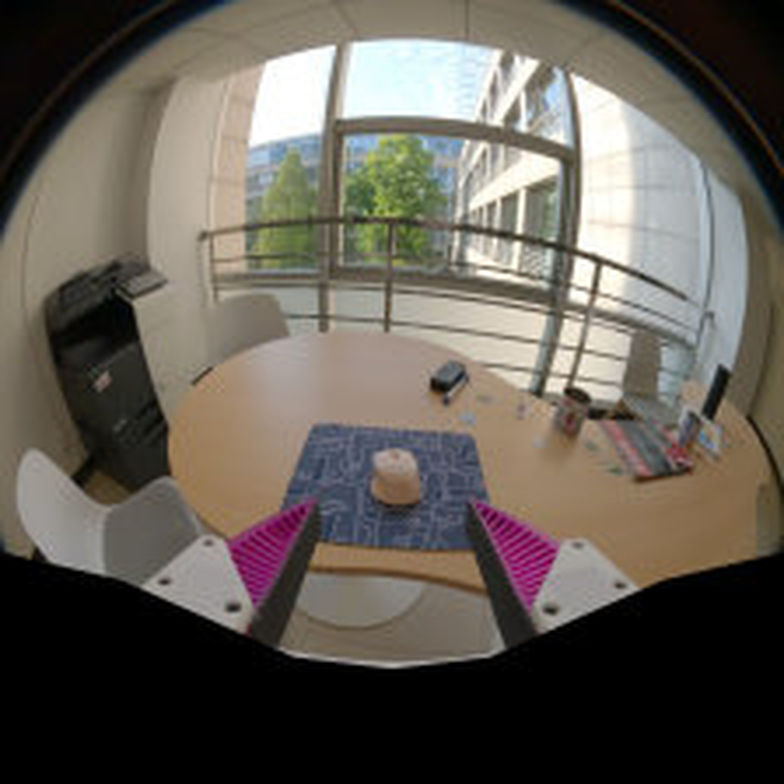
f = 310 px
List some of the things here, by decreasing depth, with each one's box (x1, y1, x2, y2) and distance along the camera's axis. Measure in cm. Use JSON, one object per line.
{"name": "white chair", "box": [609, 329, 679, 427], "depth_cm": 131.4}
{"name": "white chair", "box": [210, 294, 290, 368], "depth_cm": 118.5}
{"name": "white cabinet", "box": [119, 284, 189, 424], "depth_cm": 103.5}
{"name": "patterned mug", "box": [553, 388, 592, 434], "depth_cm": 54.7}
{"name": "blue patterned mouse pad", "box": [284, 424, 490, 550], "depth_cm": 47.5}
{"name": "white computer mouse", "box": [371, 448, 420, 508], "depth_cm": 41.3}

